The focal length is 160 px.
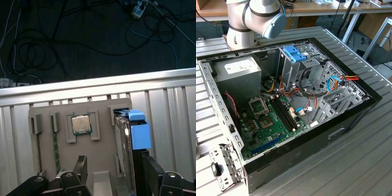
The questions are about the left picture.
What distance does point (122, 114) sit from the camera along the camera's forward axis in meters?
0.229

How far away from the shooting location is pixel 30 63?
3.897 ft

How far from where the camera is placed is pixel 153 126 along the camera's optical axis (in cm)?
33.1

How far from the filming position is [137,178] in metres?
0.175

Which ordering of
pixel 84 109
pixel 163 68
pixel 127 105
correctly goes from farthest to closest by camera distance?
pixel 163 68, pixel 84 109, pixel 127 105

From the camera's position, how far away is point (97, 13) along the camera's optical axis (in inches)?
46.79

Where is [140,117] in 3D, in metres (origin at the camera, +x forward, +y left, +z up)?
(0.168, -0.045, -0.021)

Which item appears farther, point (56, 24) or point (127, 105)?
point (56, 24)

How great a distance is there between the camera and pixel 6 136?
33.1 centimetres

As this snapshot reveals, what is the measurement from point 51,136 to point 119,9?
1175 mm

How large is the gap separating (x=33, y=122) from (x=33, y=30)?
1095 mm

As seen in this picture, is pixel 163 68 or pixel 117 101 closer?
pixel 117 101

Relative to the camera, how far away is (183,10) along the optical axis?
1189 millimetres

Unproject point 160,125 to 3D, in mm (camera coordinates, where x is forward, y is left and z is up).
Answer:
(331, -131, -58)

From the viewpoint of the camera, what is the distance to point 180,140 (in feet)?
1.079

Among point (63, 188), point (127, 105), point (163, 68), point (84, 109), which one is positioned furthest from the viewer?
point (163, 68)

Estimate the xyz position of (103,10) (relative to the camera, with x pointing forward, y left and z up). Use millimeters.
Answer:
(1189, -38, 648)

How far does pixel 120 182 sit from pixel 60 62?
1009mm

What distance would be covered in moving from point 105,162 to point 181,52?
1.148 meters

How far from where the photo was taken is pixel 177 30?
1182mm

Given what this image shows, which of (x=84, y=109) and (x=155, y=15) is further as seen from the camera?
(x=155, y=15)

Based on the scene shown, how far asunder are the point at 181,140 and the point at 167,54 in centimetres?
100.2

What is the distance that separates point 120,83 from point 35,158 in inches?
8.94
